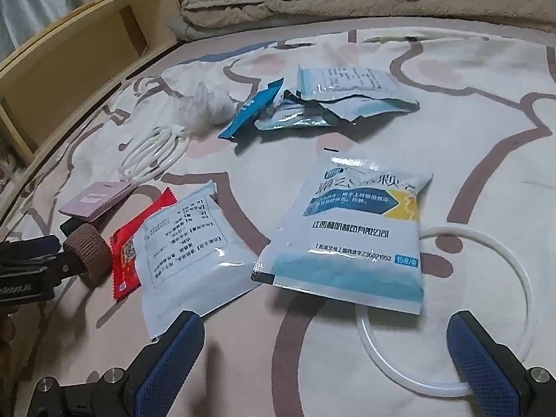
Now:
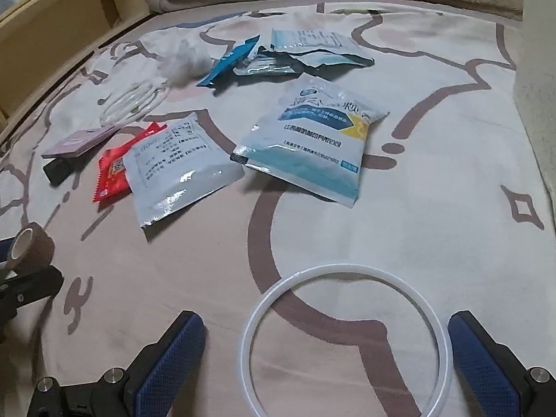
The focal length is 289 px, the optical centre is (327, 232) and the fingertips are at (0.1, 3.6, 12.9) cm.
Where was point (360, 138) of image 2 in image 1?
[411, 218]
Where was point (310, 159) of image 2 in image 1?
[354, 262]
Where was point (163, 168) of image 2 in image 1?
[172, 266]
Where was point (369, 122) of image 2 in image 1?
[415, 194]
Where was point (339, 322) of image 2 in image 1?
out of view
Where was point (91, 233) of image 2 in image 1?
[105, 324]
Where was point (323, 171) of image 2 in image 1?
[374, 274]
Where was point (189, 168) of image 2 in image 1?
[201, 270]
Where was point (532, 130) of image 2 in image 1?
out of view
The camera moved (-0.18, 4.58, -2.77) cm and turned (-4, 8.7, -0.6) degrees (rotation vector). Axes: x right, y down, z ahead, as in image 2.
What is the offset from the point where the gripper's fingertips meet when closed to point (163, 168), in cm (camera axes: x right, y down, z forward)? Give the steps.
In image 1: (172, 266)
Lens distortion: too large to triangulate
Estimated depth ≈ 15.0 cm
Right of the camera ≈ -9.8 cm
Down from the camera ≈ -3.9 cm
From the fingertips = (right, down, depth) − fingertips = (-9.8, -3.9, 15.0) − (0.1, 3.6, 12.9) = (-9.9, -7.5, 2.1) cm
Is that point where the fingertips would close? no
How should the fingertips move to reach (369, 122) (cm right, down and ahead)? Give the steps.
In image 1: (415, 194)
Lens distortion: too large to triangulate
Estimated depth ≈ 16.7 cm
Right of the camera ≈ 2.5 cm
Down from the camera ≈ -6.8 cm
From the fingertips = (right, down, depth) − fingertips = (2.5, -6.8, 16.7) − (0.1, 3.6, 12.9) = (2.4, -10.4, 3.8) cm
Is that point where the fingertips would close? no
